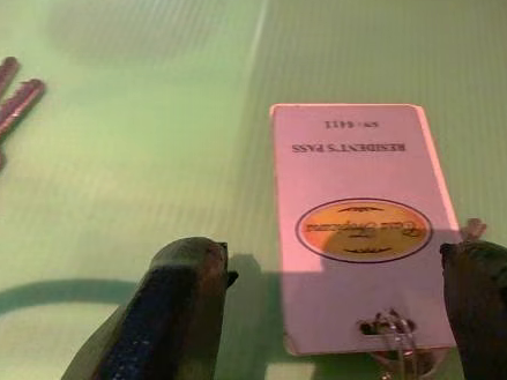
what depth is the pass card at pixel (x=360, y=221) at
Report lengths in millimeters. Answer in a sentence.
Along the camera's viewing axis, the pass card at pixel (x=360, y=221) is 123 millimeters out.

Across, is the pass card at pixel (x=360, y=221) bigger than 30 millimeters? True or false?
true

